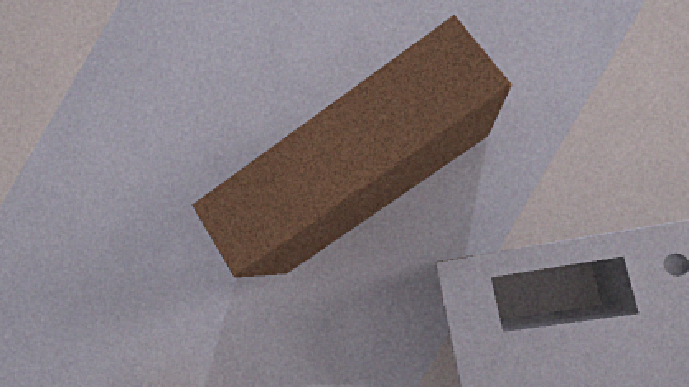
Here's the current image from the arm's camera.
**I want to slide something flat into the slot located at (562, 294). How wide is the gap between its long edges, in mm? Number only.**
27

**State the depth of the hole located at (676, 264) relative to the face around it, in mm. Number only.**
6

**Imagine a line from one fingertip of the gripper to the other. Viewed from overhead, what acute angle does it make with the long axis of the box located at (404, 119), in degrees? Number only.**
33

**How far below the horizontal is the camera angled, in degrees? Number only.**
77

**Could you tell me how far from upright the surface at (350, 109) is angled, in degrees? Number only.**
90

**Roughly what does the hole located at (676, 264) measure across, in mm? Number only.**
11

